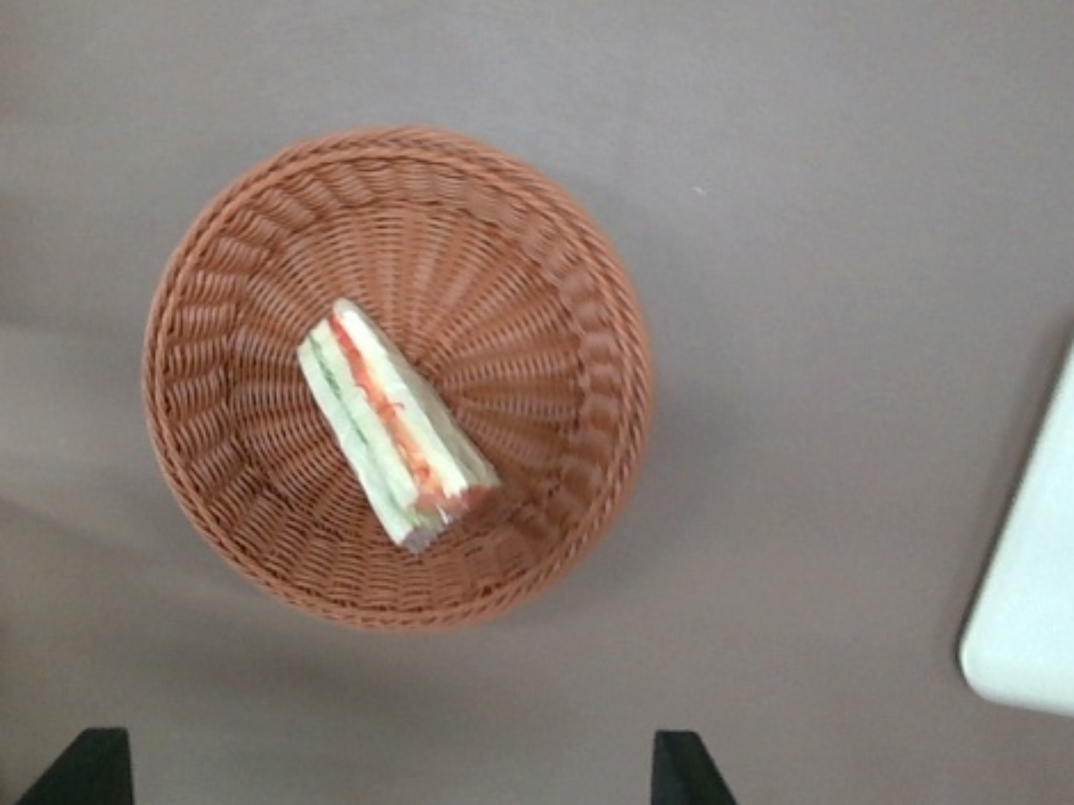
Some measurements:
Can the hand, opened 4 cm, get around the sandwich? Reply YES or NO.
NO
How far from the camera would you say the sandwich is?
Its depth is about 45.9 cm.
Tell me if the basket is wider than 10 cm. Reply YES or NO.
YES
